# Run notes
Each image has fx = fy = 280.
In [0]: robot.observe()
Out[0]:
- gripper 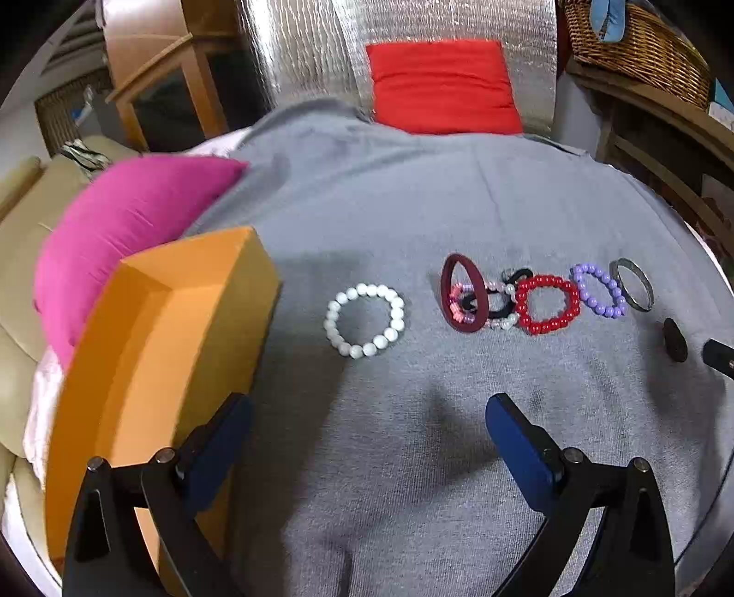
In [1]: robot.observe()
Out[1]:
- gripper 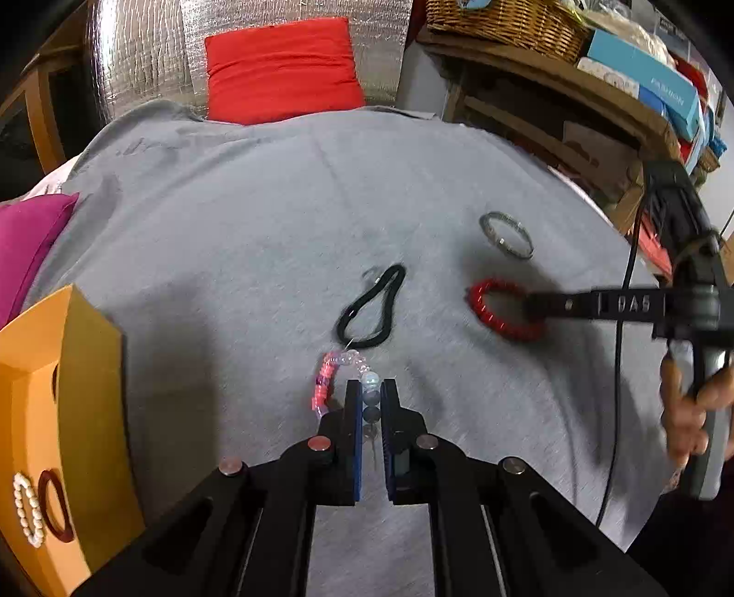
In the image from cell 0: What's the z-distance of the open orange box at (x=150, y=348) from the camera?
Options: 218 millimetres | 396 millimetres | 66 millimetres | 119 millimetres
218 millimetres
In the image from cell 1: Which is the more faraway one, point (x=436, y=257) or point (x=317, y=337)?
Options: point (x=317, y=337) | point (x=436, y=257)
point (x=436, y=257)
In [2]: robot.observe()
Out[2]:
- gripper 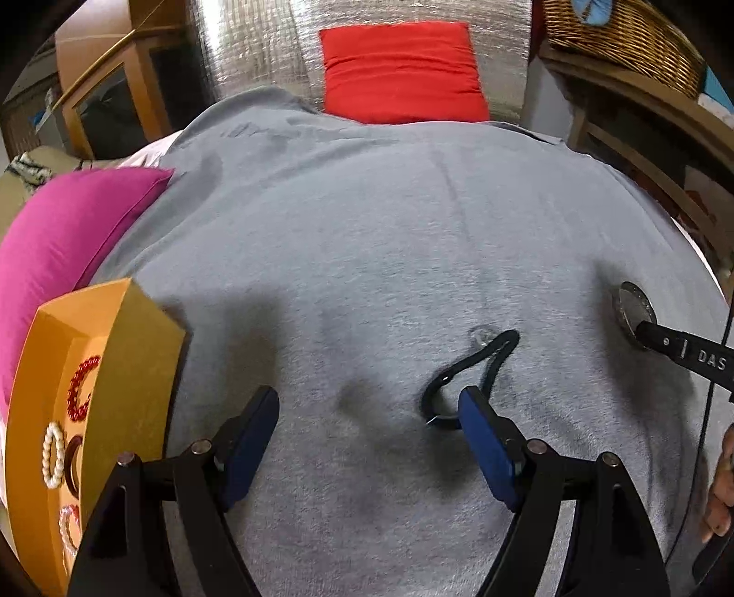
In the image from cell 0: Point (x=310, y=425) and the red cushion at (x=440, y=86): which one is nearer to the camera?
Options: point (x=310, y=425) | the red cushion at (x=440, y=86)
point (x=310, y=425)
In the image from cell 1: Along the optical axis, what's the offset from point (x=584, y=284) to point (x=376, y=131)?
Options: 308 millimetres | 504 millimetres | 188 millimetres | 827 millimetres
188 millimetres
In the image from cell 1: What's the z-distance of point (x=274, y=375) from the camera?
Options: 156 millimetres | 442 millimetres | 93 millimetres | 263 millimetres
156 millimetres
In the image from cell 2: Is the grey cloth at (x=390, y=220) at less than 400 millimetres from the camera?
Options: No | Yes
Yes
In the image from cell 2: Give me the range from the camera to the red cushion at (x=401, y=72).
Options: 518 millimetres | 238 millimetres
518 millimetres
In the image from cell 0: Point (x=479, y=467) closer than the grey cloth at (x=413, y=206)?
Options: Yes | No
Yes
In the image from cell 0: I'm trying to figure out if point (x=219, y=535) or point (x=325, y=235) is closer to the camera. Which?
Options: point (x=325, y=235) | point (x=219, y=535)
point (x=219, y=535)
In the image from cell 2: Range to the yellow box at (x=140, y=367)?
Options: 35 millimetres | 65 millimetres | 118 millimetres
118 millimetres
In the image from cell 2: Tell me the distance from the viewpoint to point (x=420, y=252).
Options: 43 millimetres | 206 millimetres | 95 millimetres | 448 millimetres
206 millimetres
